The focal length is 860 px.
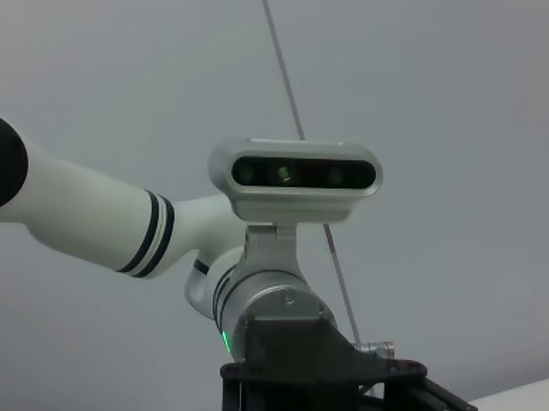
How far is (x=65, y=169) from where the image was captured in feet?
1.674

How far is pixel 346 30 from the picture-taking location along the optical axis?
2.754 feet

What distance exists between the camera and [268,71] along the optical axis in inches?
32.91

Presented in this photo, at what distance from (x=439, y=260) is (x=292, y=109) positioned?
21.2cm

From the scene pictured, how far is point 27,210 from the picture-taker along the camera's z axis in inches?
19.53

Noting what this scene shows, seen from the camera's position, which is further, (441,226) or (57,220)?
(441,226)

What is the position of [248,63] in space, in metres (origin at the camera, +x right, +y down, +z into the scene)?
(-0.025, -0.139, 0.834)

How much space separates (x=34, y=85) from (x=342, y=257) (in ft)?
1.122

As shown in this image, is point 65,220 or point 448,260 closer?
point 65,220

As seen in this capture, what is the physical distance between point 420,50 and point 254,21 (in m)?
0.167

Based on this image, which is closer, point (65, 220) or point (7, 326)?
point (65, 220)

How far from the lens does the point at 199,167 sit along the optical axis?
0.839 metres

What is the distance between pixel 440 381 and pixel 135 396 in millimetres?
305

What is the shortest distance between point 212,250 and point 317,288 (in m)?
0.300

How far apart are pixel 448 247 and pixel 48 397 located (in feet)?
1.378

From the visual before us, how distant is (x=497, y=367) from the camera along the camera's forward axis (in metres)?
0.878

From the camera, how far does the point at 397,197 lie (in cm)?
85.8

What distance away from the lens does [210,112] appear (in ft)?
2.738

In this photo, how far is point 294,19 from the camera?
2.736ft

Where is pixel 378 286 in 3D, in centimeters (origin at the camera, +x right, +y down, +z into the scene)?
(10.4, 8.2, 86.4)

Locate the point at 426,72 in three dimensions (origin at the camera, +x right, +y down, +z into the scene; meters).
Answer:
(0.151, -0.132, 0.850)
